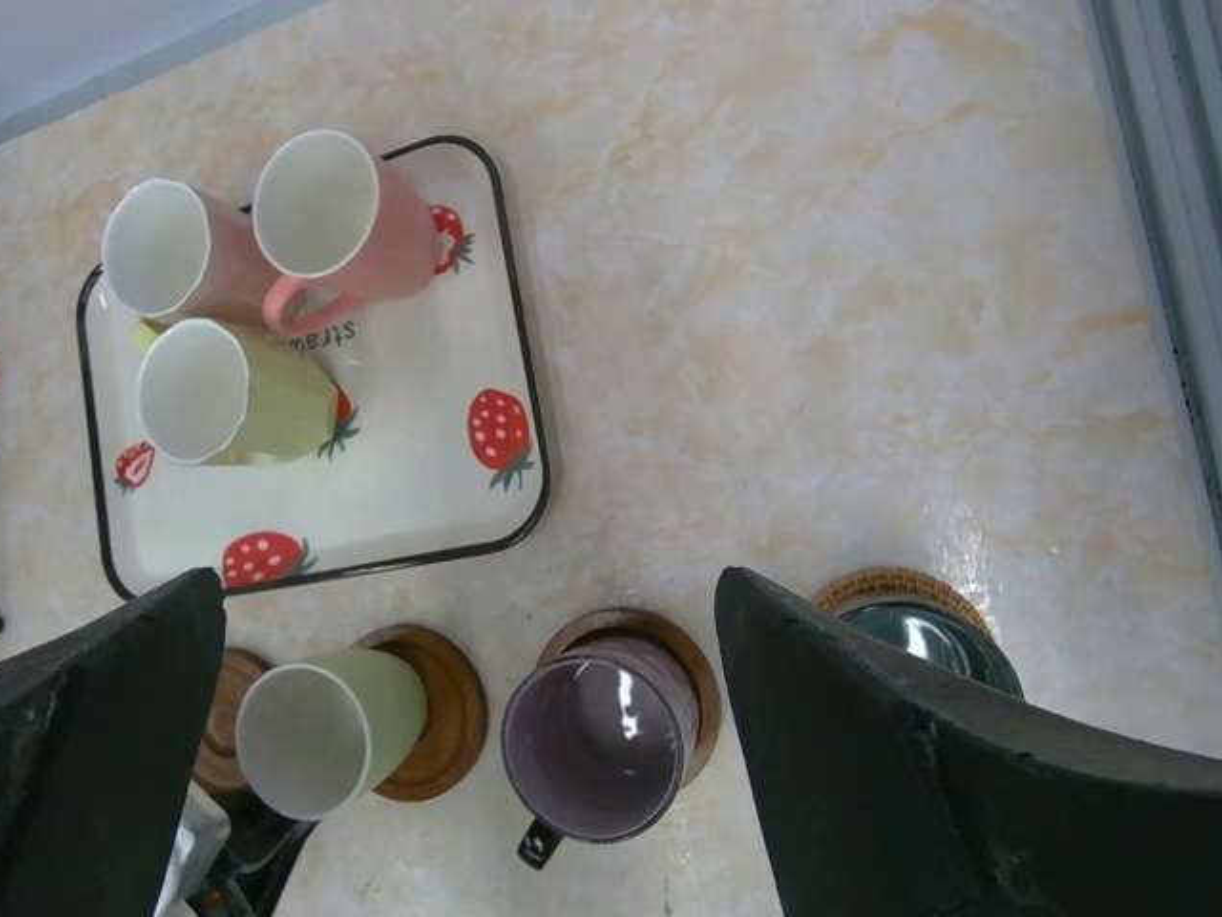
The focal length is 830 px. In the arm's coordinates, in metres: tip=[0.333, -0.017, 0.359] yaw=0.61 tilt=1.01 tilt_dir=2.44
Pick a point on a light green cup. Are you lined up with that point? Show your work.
Light green cup: at (337, 707)
Going straight down, the gripper lands at: (706, 555)
Offset right in the image: about -0.198 m
Offset up in the image: about -0.087 m
Image right, in the arm's axes = (cos(yaw), sin(yaw)) = (cos(0.61), sin(0.61)) = (0.820, 0.573)
Image up, in the arm's axes = (-sin(yaw), cos(yaw)) = (-0.573, 0.820)
Move = offset right * image right + offset up * image up = -0.198 * (0.820, 0.573) + (-0.087) * (-0.573, 0.820) = (-0.113, -0.185) m
Target = tip + move = (0.333, -0.017) + (-0.113, -0.185) = (0.220, -0.202) m
Distance to move = sqrt((-0.113)^2 + (-0.185)^2) = 0.217 m
Lined up (within 0.02 m)? 0.217 >= 0.02, so no
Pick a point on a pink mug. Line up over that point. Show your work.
Pink mug: at (346, 237)
Going straight down, the gripper lands at: (706, 555)
Offset right in the image: about -0.193 m
Offset up in the image: about 0.184 m
Image right, in the arm's axes = (cos(yaw), sin(yaw)) = (cos(0.61), sin(0.61)) = (0.820, 0.573)
Image up, in the arm's axes = (-sin(yaw), cos(yaw)) = (-0.573, 0.820)
Move = offset right * image right + offset up * image up = -0.193 * (0.820, 0.573) + 0.184 * (-0.573, 0.820) = (-0.264, 0.040) m
Target = tip + move = (0.333, -0.017) + (-0.264, 0.040) = (0.069, 0.023) m
Distance to move = sqrt((-0.264)^2 + 0.040^2) = 0.267 m
Lined up before the move (within 0.02 m)? 0.267 >= 0.02, so no
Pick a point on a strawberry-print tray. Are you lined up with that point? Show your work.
Strawberry-print tray: at (421, 491)
Going straight down, the gripper lands at: (706, 555)
Offset right in the image: about -0.179 m
Offset up in the image: about 0.039 m
Image right, in the arm's axes = (cos(yaw), sin(yaw)) = (cos(0.61), sin(0.61)) = (0.820, 0.573)
Image up, in the arm's axes = (-sin(yaw), cos(yaw)) = (-0.573, 0.820)
Move = offset right * image right + offset up * image up = -0.179 * (0.820, 0.573) + 0.039 * (-0.573, 0.820) = (-0.169, -0.071) m
Target = tip + move = (0.333, -0.017) + (-0.169, -0.071) = (0.164, -0.088) m
Distance to move = sqrt((-0.169)^2 + (-0.071)^2) = 0.183 m
Lined up (within 0.02 m)? 0.183 >= 0.02, so no
